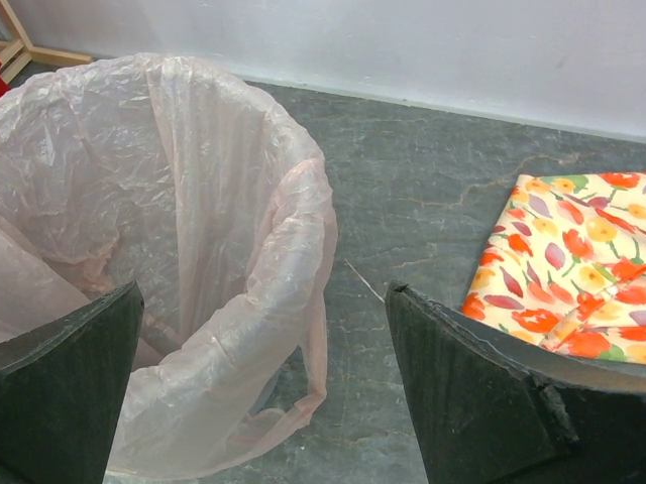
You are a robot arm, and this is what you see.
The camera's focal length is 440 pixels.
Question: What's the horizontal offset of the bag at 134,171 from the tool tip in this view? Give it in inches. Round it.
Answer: Approximately 4 in left.

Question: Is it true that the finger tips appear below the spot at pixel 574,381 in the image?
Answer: No.

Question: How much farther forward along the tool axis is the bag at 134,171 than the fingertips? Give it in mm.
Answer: The bag at 134,171 is 196 mm ahead.

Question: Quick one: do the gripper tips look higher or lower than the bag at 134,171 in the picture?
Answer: The gripper tips are lower in the picture.

